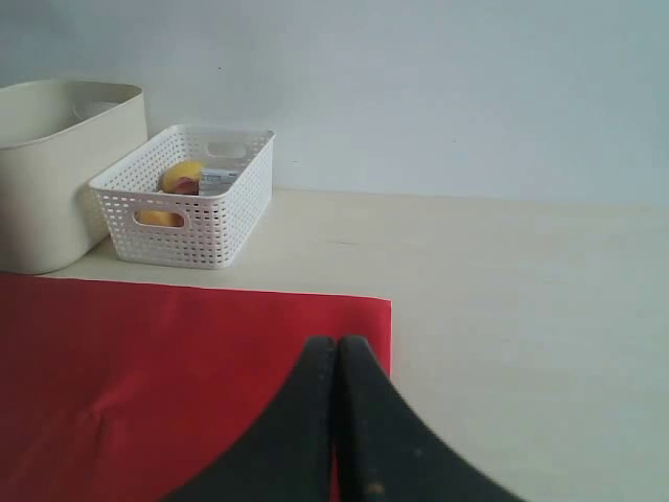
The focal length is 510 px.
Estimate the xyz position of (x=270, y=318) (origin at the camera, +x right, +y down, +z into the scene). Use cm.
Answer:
(-5.5, 7.7, 45.1)

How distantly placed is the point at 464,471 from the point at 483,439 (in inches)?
12.93

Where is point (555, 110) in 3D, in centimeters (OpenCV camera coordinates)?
(27.2, -14.6, 63.3)

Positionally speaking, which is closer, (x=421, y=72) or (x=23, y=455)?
(x=23, y=455)

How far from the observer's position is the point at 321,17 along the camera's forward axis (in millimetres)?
609

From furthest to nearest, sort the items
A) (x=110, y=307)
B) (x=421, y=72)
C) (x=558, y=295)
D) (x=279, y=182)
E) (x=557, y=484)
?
(x=279, y=182), (x=421, y=72), (x=558, y=295), (x=110, y=307), (x=557, y=484)

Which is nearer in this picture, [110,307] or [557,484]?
[557,484]

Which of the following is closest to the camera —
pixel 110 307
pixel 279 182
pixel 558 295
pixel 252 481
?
pixel 252 481

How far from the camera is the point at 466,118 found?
651mm

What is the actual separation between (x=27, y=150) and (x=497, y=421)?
460mm

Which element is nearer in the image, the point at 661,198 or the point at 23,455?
the point at 23,455

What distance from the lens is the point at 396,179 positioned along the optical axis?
70.5cm

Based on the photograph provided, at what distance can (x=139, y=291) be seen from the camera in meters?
0.48

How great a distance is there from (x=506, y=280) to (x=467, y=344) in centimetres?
11.4

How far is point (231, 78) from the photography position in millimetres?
660

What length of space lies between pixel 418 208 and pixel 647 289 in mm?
270

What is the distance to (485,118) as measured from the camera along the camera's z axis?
25.52 inches

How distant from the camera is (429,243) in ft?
1.97

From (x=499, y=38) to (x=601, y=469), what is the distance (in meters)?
0.46

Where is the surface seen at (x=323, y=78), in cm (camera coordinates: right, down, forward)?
(-1.1, -18.9, 64.6)

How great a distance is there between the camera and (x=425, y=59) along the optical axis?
619 millimetres

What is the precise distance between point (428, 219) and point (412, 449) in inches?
23.23

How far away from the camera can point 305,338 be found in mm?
430
